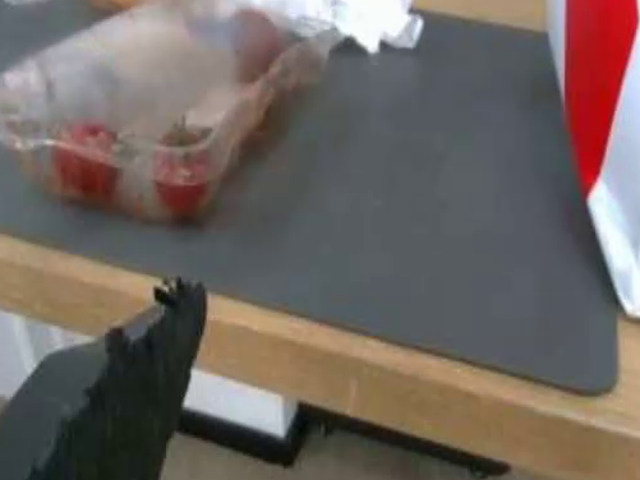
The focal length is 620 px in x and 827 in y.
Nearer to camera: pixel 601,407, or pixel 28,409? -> pixel 28,409
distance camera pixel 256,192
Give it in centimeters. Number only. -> 31.5
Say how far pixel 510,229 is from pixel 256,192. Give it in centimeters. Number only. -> 12.5
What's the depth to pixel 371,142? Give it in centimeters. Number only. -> 36.0
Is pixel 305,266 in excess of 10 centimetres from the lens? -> Yes
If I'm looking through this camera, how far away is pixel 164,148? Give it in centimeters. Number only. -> 27.8
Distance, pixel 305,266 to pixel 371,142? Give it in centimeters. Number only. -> 10.7
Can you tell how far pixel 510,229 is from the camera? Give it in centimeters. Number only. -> 29.4
